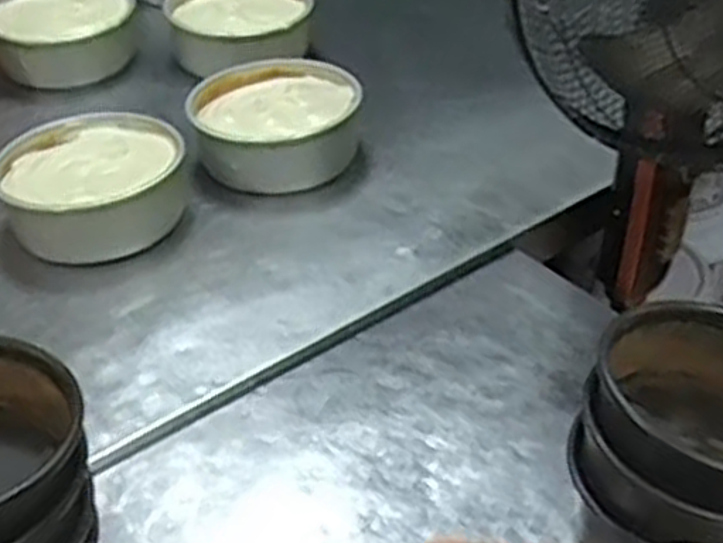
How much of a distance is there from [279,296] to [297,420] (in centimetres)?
15.2

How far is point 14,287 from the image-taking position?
96.6cm

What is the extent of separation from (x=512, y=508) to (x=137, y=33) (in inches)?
33.27

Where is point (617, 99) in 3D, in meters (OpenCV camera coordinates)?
(0.218, -0.146, 0.865)

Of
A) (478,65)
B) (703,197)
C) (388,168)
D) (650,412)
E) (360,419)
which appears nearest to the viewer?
(650,412)

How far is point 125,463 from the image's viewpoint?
81.0 centimetres

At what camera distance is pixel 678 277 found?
5.046 feet

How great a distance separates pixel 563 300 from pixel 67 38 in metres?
0.70

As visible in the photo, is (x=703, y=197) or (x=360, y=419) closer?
(x=360, y=419)

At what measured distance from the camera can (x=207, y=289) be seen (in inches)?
37.67

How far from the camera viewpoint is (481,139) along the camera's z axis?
3.737 feet

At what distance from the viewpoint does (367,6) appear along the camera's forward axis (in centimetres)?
140.1

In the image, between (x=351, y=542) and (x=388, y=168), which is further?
(x=388, y=168)

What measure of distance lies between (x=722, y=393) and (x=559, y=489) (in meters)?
0.14

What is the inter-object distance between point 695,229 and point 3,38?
103.5 cm

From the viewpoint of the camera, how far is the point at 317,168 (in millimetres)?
1046

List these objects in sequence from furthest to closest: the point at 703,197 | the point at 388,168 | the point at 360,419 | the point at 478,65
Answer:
the point at 703,197, the point at 478,65, the point at 388,168, the point at 360,419

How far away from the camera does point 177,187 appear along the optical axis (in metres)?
1.06

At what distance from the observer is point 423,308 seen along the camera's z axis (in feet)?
3.16

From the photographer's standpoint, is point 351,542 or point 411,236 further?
point 411,236

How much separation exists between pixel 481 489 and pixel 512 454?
45mm

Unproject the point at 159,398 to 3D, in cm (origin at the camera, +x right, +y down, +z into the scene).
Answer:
(-16.9, 10.6, 85.4)

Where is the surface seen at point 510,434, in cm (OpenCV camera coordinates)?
(12.1, 13.3, 83.0)
